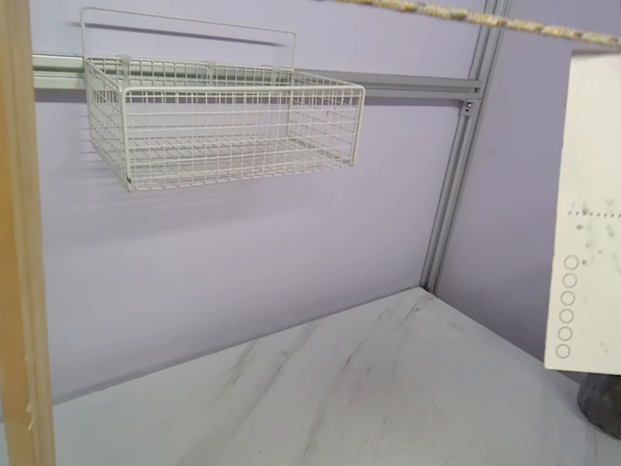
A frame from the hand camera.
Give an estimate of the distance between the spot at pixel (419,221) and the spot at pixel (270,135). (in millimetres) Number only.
430
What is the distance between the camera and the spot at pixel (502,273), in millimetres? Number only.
883
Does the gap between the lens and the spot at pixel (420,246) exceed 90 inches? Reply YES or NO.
NO
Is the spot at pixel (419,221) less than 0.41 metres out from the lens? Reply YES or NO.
NO
